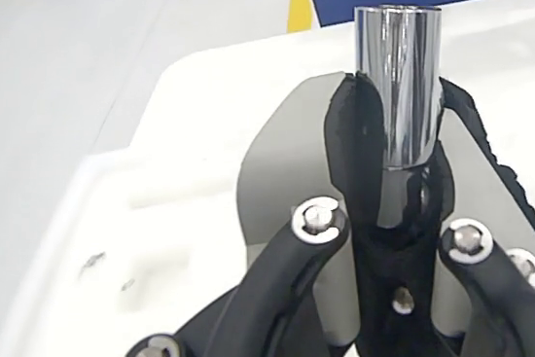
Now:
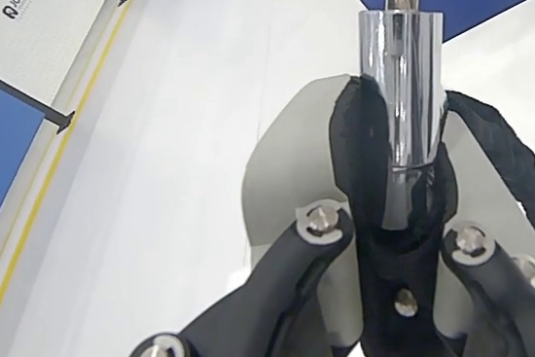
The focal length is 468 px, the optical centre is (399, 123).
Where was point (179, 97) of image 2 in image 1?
[23, 54]
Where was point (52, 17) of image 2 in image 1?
out of view
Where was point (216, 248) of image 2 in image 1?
[15, 221]
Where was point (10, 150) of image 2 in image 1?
out of view
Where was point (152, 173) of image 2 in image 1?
out of view
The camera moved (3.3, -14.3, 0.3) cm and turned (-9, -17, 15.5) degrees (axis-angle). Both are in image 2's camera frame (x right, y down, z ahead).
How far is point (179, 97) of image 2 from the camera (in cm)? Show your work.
Same point in image 1: (23, 54)
Lens distortion: too large to triangulate
Depth ≈ 233.5 cm
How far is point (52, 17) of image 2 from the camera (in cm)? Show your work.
Same point in image 1: out of view, so can't triangulate
Depth ≈ 328.3 cm
